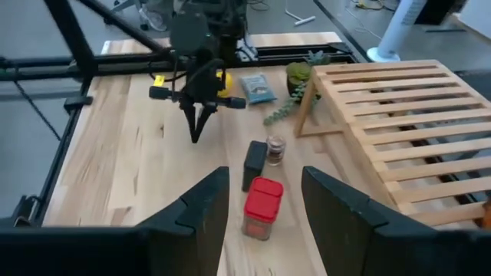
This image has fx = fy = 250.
[request] Is the red-lidded spice tin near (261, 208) less than 20 centimeters away from the gripper tips or not? Yes or no?
[reply] No
